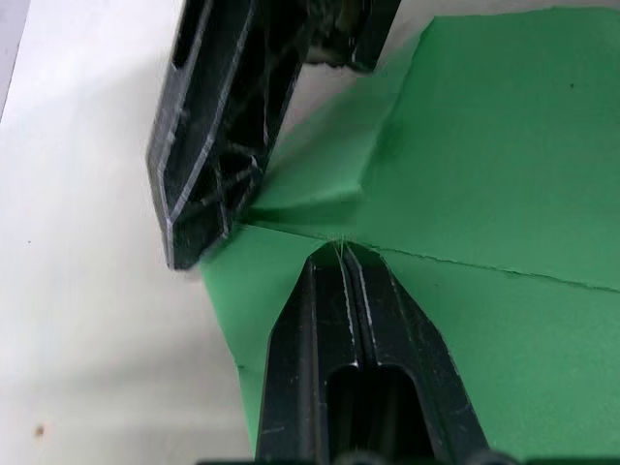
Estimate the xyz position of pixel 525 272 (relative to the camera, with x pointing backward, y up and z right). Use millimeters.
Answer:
(-85, -9, 48)

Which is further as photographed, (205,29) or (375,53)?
(375,53)

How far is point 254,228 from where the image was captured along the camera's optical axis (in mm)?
116

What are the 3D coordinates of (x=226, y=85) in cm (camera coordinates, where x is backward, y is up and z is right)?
(-7.9, 3.0, -1.8)

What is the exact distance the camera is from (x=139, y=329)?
0.419 ft

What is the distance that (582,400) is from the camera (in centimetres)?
7.5

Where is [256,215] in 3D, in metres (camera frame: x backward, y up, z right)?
(-0.113, 0.005, -0.016)

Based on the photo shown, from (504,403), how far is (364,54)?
9.4cm

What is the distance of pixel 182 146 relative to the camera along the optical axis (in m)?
0.09

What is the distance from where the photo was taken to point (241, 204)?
0.10 metres

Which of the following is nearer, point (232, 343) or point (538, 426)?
point (538, 426)

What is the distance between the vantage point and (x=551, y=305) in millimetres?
82

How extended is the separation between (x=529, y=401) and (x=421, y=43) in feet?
0.35

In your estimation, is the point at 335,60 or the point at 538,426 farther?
the point at 335,60

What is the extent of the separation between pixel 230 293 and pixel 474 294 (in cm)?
6.6

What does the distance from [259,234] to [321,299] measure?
0.05m

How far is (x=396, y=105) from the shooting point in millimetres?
113

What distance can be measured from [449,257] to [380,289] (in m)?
0.03

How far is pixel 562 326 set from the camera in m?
0.08

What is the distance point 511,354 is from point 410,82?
0.263 feet

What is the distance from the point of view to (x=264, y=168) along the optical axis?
9.8 centimetres
